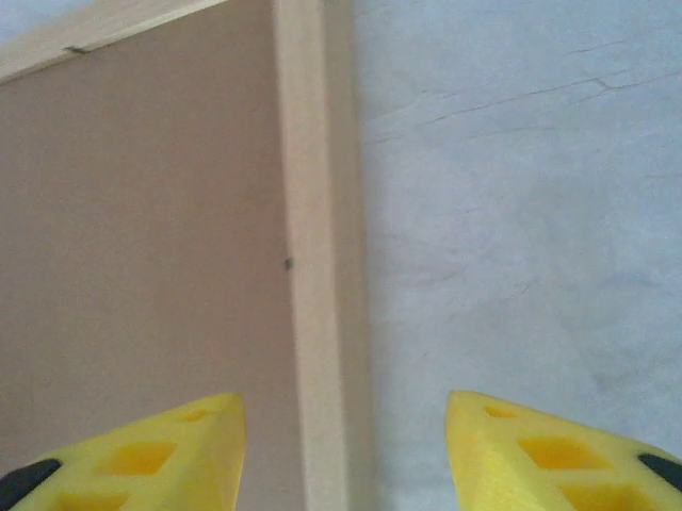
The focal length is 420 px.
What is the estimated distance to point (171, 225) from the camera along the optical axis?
0.211 meters

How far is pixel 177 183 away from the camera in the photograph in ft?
0.677

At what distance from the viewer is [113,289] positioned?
0.237 m

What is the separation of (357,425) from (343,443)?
0.037 feet

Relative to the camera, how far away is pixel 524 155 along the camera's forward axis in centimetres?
13.7

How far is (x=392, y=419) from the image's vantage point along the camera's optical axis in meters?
0.167

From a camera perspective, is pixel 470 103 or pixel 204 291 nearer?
pixel 470 103

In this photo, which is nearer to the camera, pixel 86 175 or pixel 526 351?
pixel 526 351

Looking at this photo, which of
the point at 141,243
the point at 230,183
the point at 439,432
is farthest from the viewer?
the point at 141,243

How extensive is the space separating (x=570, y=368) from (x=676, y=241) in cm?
5.0

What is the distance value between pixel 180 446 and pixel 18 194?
0.923 feet

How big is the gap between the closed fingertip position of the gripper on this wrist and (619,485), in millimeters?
52

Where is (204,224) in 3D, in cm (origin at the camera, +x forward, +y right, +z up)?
(20.1, -6.3, 1.6)

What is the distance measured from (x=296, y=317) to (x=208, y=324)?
5.2cm

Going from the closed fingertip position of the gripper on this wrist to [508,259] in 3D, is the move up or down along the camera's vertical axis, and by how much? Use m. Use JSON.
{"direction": "up", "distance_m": 0.034}

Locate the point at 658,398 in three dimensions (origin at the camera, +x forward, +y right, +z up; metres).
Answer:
(0.127, 0.099, -0.044)

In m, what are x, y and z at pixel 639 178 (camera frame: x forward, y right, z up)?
(0.124, 0.091, 0.024)

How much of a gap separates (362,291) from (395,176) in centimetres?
4.7

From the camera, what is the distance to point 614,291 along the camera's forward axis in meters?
0.130

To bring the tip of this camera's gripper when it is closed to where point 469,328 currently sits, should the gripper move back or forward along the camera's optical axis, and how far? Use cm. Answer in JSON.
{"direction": "forward", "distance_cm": 5.7}

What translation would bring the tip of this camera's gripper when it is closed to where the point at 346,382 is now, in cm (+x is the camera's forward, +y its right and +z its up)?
(8.1, 0.3, -1.7)

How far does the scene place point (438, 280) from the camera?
154mm

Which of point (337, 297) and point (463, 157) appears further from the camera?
point (337, 297)

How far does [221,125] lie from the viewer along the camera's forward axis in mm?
191

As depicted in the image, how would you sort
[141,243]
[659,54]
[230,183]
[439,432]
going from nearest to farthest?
[659,54] → [439,432] → [230,183] → [141,243]

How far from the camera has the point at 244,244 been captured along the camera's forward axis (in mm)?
191
